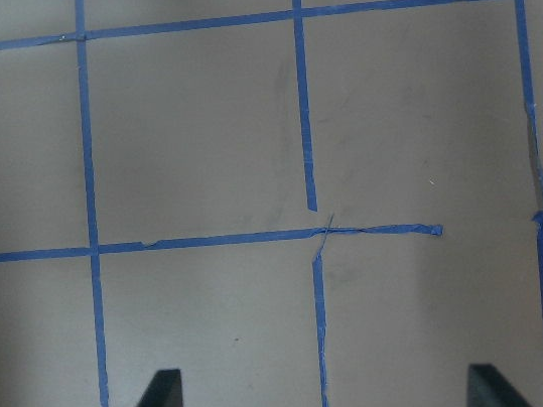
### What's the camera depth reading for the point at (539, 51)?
48.8 cm

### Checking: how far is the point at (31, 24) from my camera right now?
53.5 cm

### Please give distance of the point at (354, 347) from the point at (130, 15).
43.8 cm

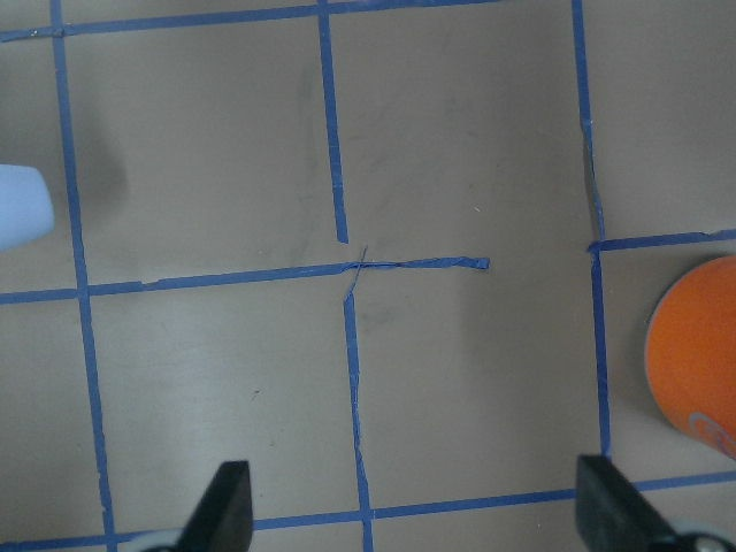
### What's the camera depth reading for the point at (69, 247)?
49.3 cm

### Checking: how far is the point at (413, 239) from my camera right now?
50.2 cm

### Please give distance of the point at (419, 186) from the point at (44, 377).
39.4 cm

